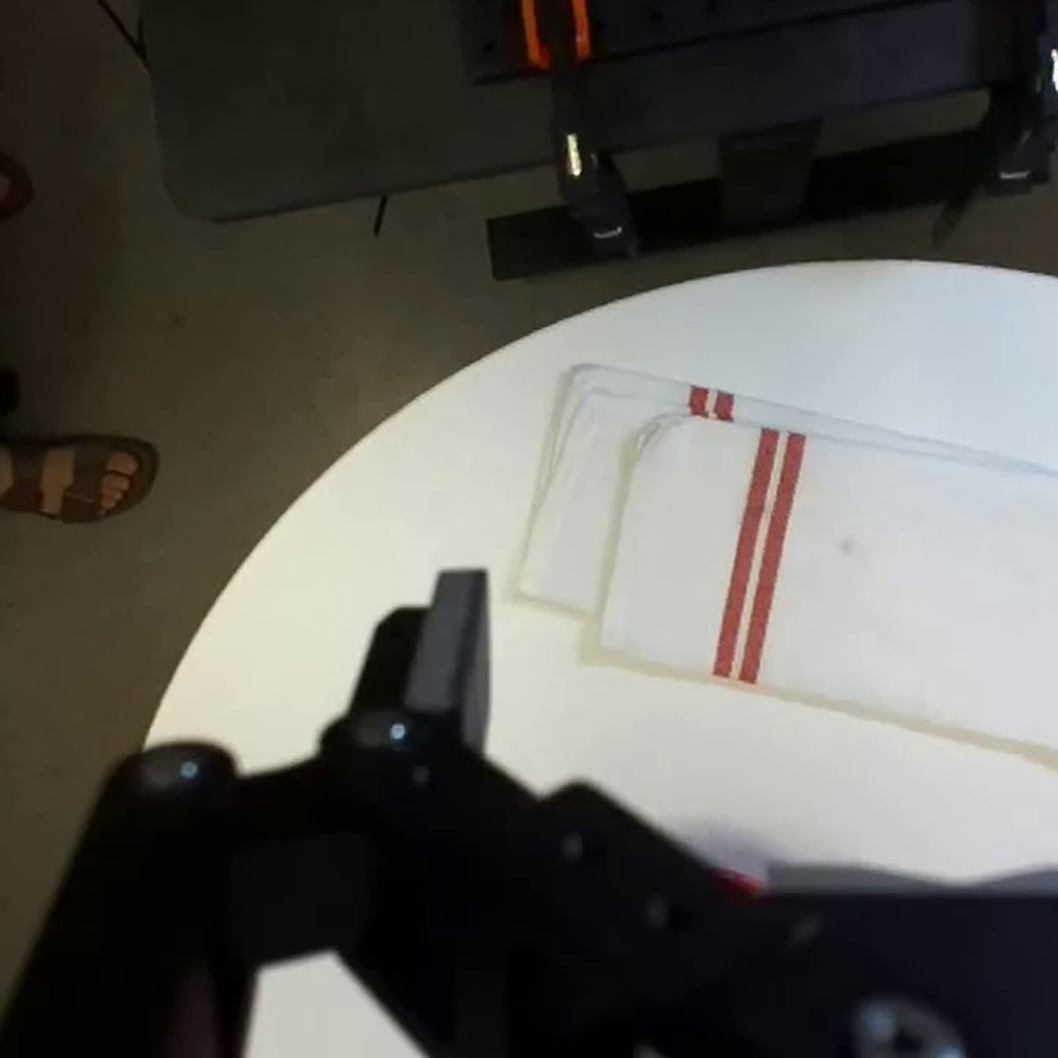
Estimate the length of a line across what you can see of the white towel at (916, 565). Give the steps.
Real span ≈ 14.6 cm
Opposite edges: (888, 717), (937, 457)
Span in the image = √((937 - 888)² + (717 - 457)²) = 265 px
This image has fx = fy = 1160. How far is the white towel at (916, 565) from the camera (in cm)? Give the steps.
Distance from the camera = focal length × real span / span in the image = 1160 × 14.6 / 265 = 63.9 cm
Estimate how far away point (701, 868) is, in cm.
9.0
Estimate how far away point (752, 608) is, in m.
0.66
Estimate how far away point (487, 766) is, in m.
0.11
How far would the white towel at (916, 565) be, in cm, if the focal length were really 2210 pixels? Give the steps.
Distance from the camera = focal length × real span / span in the image = 2210 × 14.6 / 265 = 121.8 cm
